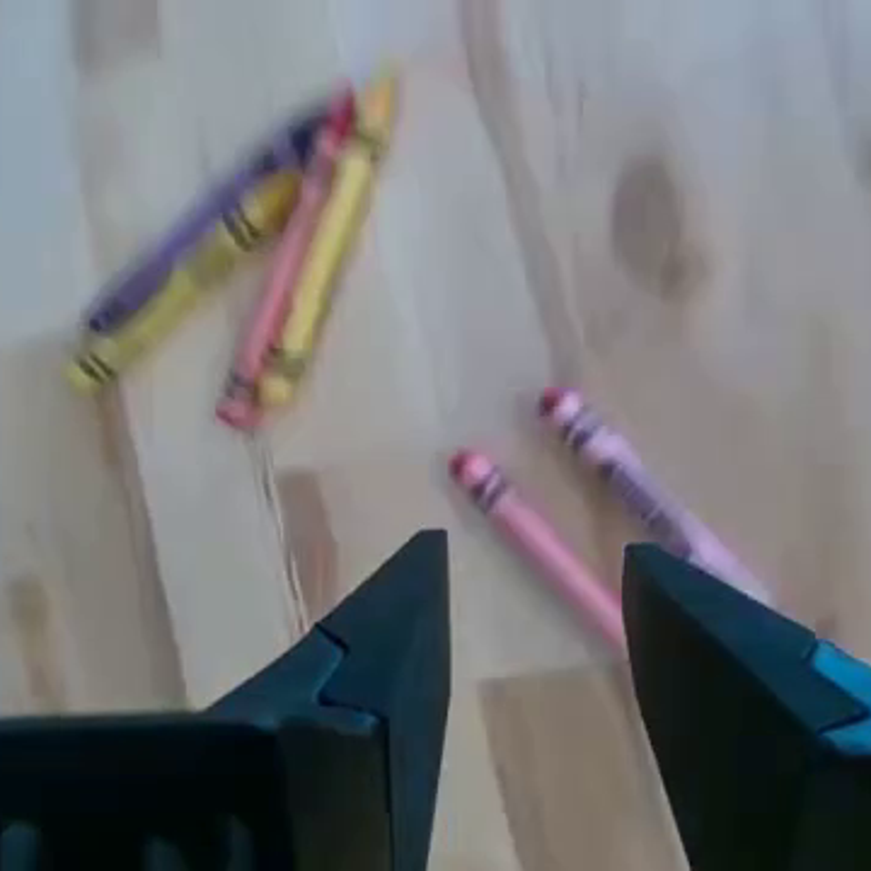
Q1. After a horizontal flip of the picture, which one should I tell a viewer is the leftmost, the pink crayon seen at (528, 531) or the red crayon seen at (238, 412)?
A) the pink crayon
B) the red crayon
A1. A)

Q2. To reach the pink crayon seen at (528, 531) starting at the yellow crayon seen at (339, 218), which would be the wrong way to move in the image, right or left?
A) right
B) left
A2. B)

